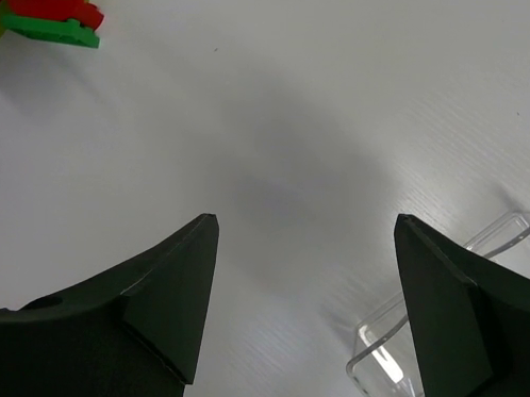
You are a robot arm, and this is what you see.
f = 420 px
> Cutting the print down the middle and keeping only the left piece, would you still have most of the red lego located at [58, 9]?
yes
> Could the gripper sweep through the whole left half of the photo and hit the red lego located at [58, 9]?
yes
